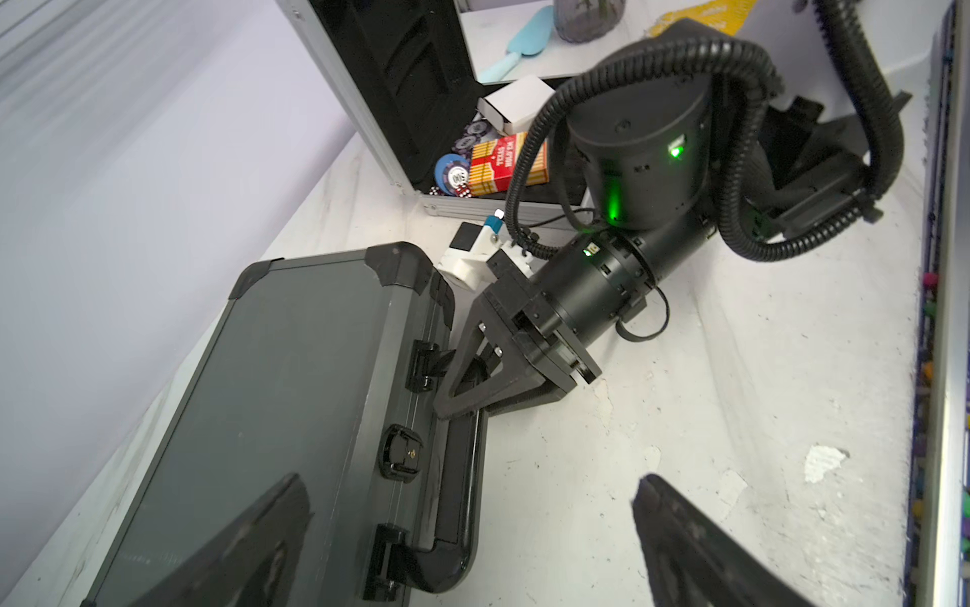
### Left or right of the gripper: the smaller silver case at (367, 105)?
For the smaller silver case at (367, 105), it's left.

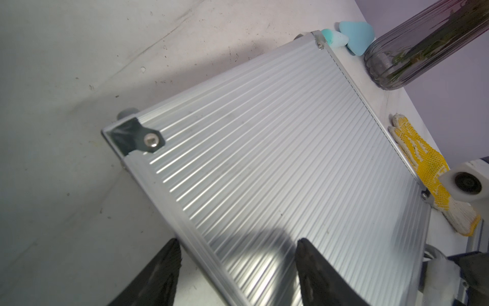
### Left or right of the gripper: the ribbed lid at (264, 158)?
For the ribbed lid at (264, 158), it's right.

